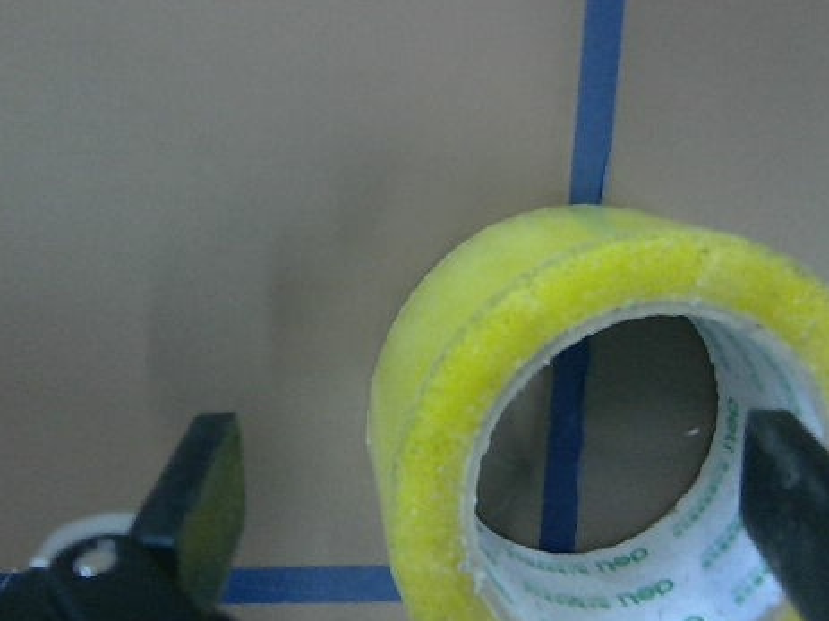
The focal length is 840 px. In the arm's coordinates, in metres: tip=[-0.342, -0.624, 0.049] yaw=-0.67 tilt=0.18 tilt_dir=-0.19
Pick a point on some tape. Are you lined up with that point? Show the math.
Tape: pixel (684, 595)
Spot straight below the gripper: (486, 430)
Error right in the image ~ 0.052 m
Error up in the image ~ -0.052 m
Image right, in the arm's axes = (cos(yaw), sin(yaw)) = (cos(-0.67), sin(-0.67)) = (0.784, -0.621)
Image up, in the arm's axes = (-sin(yaw), cos(yaw)) = (0.621, 0.784)
Move = error right * image right + error up * image up = 0.052 * (0.784, -0.621) + (-0.052) * (0.621, 0.784) = (0.008, -0.073) m
New position = tip + move = (-0.342, -0.624) + (0.008, -0.073) = (-0.334, -0.697) m
Length of the move = sqrt(0.008**2 + (-0.073)**2) = 0.073 m
Lined up (within 0.02 m)? 0.073 >= 0.02, so no
